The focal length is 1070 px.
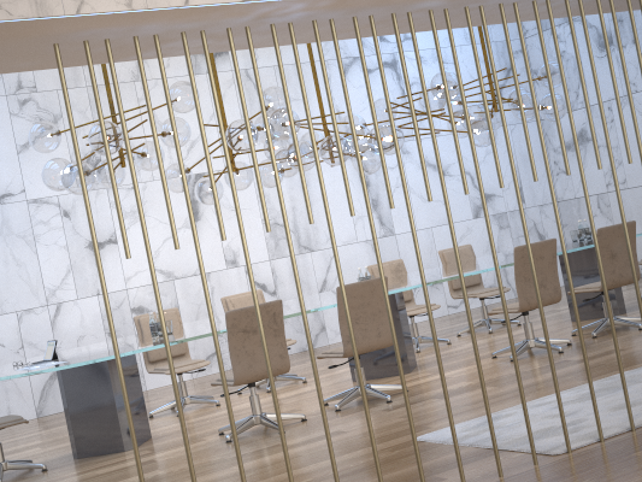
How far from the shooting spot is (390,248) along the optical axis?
14.8 m

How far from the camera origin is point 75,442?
864 centimetres

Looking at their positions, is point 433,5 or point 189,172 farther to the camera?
point 189,172

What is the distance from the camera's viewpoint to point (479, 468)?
231 inches

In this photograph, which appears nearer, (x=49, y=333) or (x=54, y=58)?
(x=54, y=58)

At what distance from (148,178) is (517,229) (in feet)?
19.0

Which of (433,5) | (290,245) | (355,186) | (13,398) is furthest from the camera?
(355,186)

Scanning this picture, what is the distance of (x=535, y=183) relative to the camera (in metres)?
16.2

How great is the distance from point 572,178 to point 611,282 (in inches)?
243

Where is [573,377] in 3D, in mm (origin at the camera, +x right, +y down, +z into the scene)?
(1887, 1026, 8176)

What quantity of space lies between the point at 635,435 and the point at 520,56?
11076mm

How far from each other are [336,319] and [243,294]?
3.21m

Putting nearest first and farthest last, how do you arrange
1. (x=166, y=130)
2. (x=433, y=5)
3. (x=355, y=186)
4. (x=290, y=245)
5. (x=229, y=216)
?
(x=290, y=245) < (x=433, y=5) < (x=166, y=130) < (x=229, y=216) < (x=355, y=186)

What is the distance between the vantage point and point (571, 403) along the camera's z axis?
7.08 m

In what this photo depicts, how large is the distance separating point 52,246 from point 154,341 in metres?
4.25

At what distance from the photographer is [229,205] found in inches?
534

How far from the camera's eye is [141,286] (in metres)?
12.9

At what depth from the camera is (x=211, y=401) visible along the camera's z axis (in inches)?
405

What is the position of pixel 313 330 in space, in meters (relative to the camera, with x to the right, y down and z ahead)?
(-0.10, 1.18, 14.02)

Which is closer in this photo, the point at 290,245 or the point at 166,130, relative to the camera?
the point at 290,245

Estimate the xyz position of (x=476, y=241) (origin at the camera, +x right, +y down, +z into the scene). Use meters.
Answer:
(2.21, 0.01, 15.52)

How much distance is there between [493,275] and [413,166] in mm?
2001

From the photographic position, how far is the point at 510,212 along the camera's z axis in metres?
15.9
